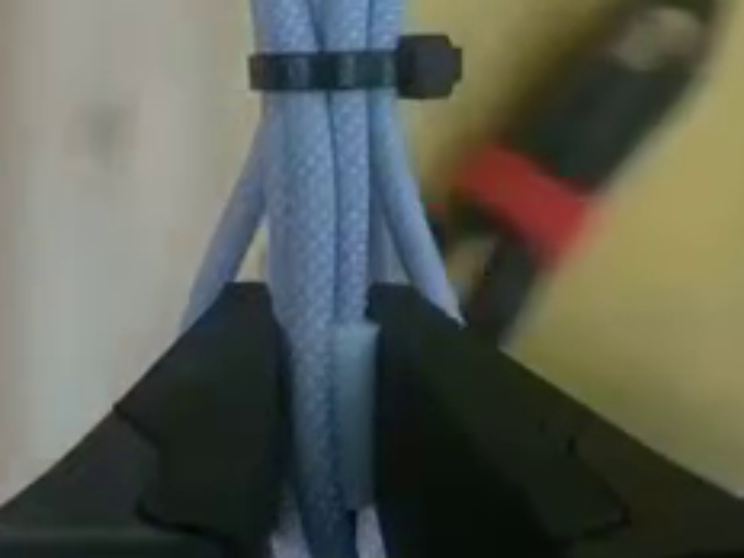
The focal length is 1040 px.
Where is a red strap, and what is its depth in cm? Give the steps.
Pixel: (540, 203)
Edges: (475, 154), (574, 235)
Apparent size = √((574 - 475)² + (235 - 154)²) = 128 px
Actual size ≈ 2.9 cm
Depth = focal length · actual size / apparent size = 1040 · 2.9 / 128 = 23.6 cm
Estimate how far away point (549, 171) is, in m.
0.241
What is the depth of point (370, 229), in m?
0.100
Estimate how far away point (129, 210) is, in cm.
23.9
